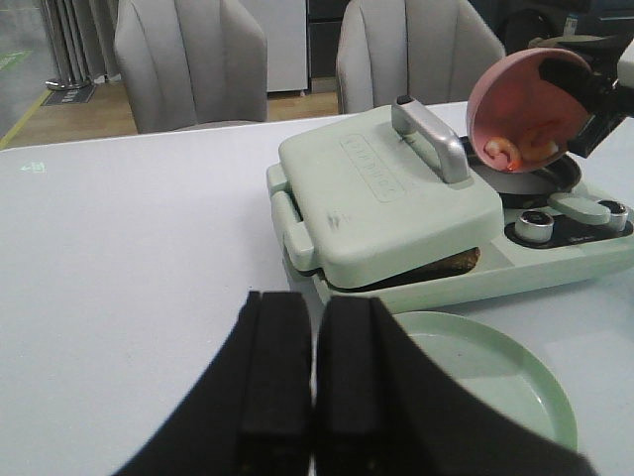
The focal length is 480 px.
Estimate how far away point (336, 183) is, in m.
0.482
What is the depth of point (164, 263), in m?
0.553
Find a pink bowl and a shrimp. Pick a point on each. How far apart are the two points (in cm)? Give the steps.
Pink bowl: pixel (513, 103), depth ≈ 50.4 cm
Shrimp: pixel (500, 149), depth ≈ 51.7 cm
Difference across the image ≈ 4.6 cm
Depth difference = 51.7 - 50.4 = 1.3 cm
Distance = √(difference across the image² + depth difference²) = √(4.6² + 1.3²) = 4.8 cm
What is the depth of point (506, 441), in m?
0.063
